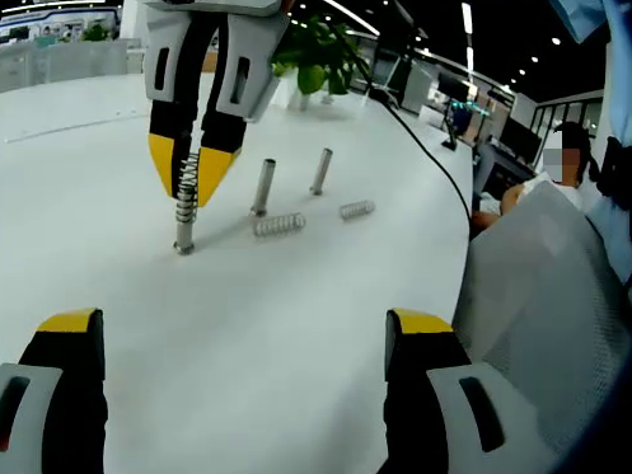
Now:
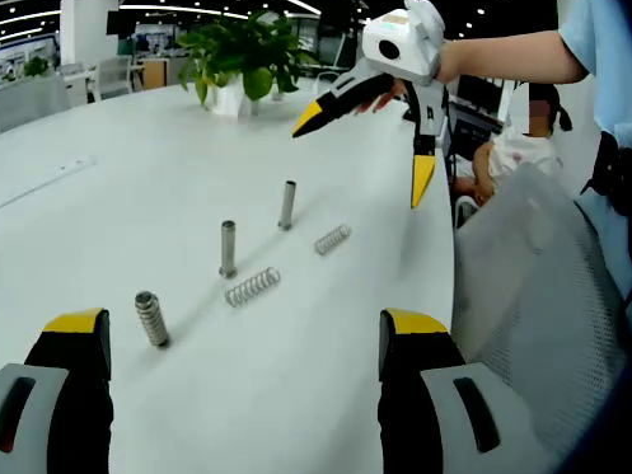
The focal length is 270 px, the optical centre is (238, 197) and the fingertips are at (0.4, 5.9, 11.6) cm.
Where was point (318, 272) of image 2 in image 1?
[339, 233]
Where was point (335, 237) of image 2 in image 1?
[359, 208]
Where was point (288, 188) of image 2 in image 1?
[324, 155]
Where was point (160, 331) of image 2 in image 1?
[188, 233]
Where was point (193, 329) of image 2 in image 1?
[217, 245]
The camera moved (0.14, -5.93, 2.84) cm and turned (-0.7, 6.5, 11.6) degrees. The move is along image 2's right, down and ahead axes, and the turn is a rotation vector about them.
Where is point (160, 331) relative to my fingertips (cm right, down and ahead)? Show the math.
In image 1: (188, 233)
Lens distortion: too large to triangulate
Depth ≈ 16.5 cm
Right of the camera ≈ -5.4 cm
Down from the camera ≈ 9.3 cm
From the fingertips = (right, down, depth) − fingertips = (-5.4, 9.3, 16.5) − (0.4, 5.9, 11.6) = (-5.8, 3.4, 4.9) cm
Between the fingers? no
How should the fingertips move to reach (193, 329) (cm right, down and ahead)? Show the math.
In image 1: (217, 245)
Lens distortion: too large to triangulate
Depth ≈ 19.0 cm
Right of the camera ≈ -3.5 cm
Down from the camera ≈ 10.3 cm
From the fingertips = (right, down, depth) − fingertips = (-3.5, 10.3, 19.0) − (0.4, 5.9, 11.6) = (-3.9, 4.4, 7.4) cm
Between the fingers? no
